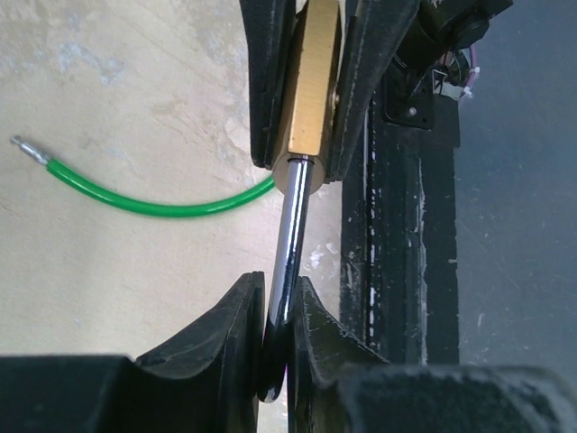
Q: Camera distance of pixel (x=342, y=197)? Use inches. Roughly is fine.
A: 17 inches
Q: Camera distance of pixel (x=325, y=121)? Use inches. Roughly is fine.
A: 4 inches
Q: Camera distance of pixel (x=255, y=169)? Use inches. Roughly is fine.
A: 16 inches
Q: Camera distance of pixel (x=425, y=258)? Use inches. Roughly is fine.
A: 17 inches
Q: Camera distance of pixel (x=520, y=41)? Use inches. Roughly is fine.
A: 22 inches
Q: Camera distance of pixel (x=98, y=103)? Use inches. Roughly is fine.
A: 14 inches
